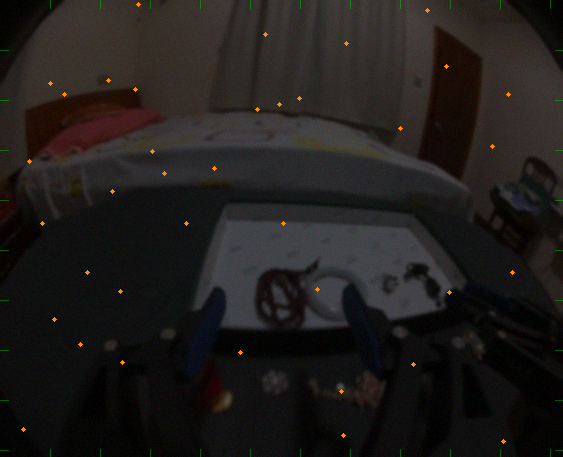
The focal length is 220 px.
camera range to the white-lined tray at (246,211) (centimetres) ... 32.3
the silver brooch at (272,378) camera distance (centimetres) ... 14.0
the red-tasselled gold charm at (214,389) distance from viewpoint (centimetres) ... 12.4
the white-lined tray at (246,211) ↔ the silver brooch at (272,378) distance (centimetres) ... 24.0
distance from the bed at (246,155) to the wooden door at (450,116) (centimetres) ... 233.6
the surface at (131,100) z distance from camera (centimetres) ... 134.5
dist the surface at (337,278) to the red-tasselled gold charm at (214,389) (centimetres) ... 17.6
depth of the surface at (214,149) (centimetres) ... 48.7
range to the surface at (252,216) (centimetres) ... 32.7
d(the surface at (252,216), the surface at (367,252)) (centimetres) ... 17.7
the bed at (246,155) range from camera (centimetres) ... 48.9
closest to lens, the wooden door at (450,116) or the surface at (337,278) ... surface at (337,278)
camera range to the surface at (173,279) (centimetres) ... 22.3
